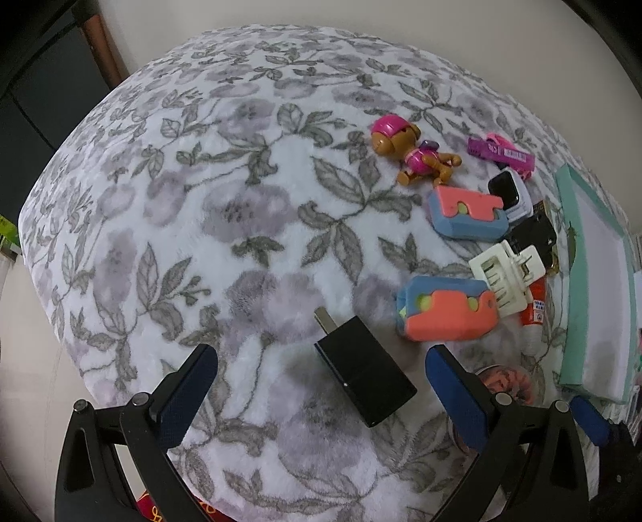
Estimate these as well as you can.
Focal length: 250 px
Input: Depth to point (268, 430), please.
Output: 5.1 inches
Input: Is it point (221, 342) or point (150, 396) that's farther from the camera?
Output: point (221, 342)
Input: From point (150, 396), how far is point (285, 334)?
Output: 3.7 inches
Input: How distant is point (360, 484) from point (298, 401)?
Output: 3.0 inches
